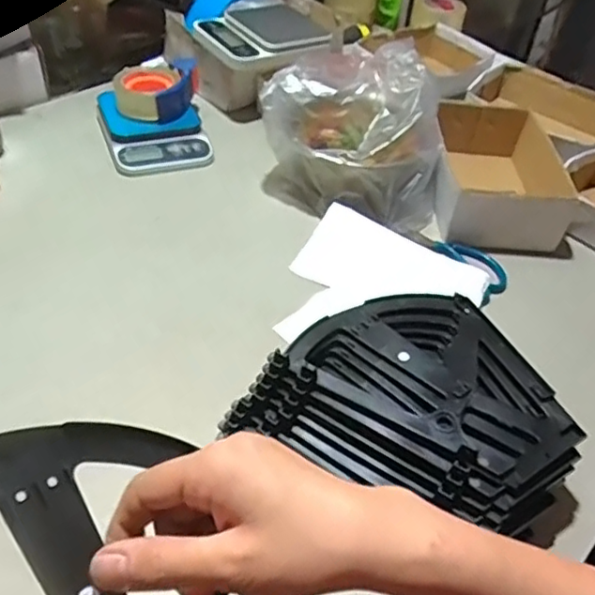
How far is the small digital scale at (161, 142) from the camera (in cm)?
96.3
